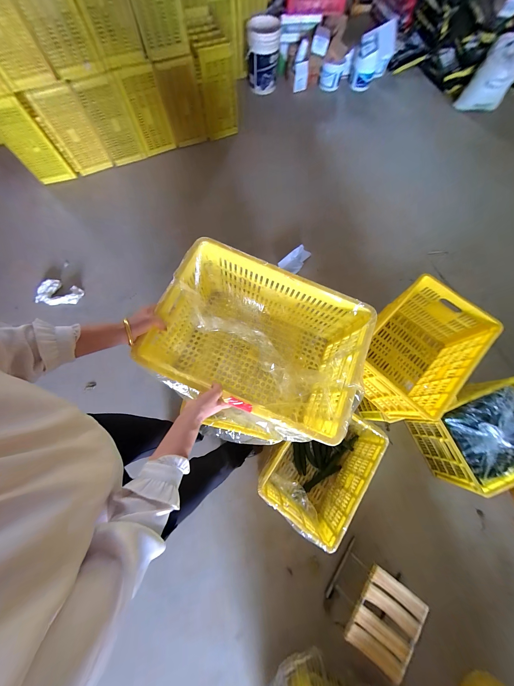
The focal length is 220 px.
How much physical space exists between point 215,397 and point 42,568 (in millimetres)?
315

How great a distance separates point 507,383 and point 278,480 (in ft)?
3.547

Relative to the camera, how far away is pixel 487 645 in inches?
33.04

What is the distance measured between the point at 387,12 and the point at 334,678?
10.823 ft

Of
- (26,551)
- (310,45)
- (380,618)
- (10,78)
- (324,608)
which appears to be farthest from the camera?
(310,45)

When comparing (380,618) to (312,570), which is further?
(312,570)

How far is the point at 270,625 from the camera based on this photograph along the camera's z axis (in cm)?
96.5

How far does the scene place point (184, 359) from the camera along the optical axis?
2.586 feet

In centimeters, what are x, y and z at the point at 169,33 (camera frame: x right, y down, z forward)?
(-63.8, -226.8, 163.0)

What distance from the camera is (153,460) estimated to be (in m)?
0.378

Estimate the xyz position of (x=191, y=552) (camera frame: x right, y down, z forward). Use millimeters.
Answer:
(-313, 1000, 1064)

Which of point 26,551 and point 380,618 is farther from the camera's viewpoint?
point 380,618

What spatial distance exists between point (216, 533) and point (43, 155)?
2548mm

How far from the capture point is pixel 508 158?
150.7 centimetres

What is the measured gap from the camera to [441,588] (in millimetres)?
941

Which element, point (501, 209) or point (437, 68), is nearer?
point (437, 68)

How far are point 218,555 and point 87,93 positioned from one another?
3.120 metres

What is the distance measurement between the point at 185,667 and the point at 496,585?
1.307m

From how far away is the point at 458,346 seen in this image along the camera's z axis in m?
0.930

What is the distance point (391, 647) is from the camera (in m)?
0.794

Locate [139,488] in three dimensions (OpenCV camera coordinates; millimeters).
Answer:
(-178, 221, 337)

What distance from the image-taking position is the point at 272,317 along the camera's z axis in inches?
34.15

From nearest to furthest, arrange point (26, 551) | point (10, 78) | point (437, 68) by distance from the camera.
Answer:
point (26, 551)
point (10, 78)
point (437, 68)
